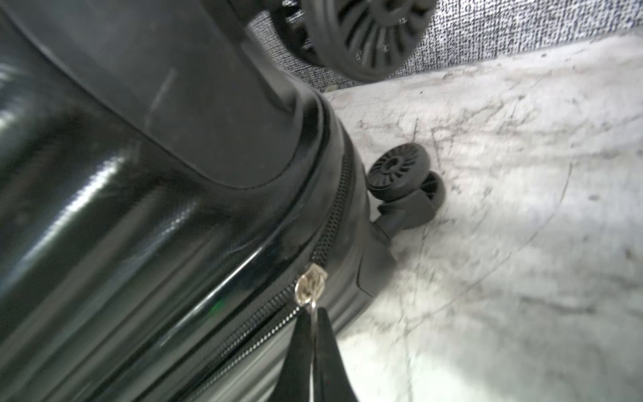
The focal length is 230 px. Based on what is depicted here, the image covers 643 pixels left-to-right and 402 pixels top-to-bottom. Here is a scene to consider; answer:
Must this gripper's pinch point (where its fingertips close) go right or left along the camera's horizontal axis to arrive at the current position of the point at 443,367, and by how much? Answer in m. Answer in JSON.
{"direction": "right", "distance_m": 0.081}

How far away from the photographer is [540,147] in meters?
0.173

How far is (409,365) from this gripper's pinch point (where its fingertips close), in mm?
100

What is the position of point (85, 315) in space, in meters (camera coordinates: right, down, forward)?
(-0.070, 0.035, 0.070)

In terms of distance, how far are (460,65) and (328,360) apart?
0.311 meters

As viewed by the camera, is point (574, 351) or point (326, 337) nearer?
point (326, 337)

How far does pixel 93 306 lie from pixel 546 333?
0.687 ft

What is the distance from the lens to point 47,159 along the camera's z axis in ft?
0.170

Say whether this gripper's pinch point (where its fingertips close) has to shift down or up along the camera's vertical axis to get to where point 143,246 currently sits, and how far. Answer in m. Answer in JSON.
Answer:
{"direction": "up", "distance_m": 0.036}

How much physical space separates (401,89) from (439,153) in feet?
0.385

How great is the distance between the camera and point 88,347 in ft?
0.247

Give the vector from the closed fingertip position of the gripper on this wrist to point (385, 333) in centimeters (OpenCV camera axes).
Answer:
(5.2, 4.4, 7.0)

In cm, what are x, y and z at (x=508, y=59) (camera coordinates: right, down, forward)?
(19.9, -12.8, 22.8)

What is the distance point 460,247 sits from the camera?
0.167 meters

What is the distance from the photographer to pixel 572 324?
0.402ft

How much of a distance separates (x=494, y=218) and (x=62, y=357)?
236 millimetres

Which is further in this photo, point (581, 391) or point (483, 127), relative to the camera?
point (483, 127)

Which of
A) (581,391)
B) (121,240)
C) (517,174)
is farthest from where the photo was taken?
(517,174)

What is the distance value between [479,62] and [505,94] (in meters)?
0.058

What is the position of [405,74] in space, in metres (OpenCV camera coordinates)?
(0.124, -0.152, 0.303)

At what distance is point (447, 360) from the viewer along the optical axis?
0.141 m

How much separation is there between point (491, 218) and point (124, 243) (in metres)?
0.213

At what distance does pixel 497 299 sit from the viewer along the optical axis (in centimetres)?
14.3

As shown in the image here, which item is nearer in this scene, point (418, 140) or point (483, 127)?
point (483, 127)

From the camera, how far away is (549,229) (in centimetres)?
14.6

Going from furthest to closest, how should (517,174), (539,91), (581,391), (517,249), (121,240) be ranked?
(539,91) → (517,174) → (517,249) → (581,391) → (121,240)

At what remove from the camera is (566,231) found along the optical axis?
14.2cm
